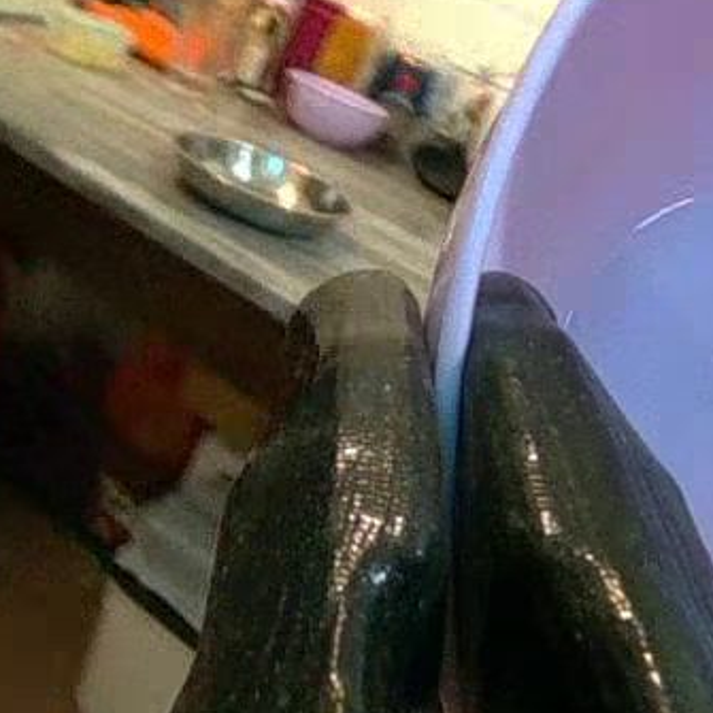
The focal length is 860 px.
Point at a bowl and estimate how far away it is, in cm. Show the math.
Location: (333, 113)
Endpoints: (286, 91), (376, 136)
Span in the image = sqrt((376 - 286)**2 + (136 - 91)**2) = 101 px
Actual span ~ 12.6 cm
Depth = focal length * actual span / span in the image = 860 * 12.6 / 101 = 107.3 cm
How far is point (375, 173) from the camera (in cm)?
106.8
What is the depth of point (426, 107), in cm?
119.9
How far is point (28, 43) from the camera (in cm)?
92.0
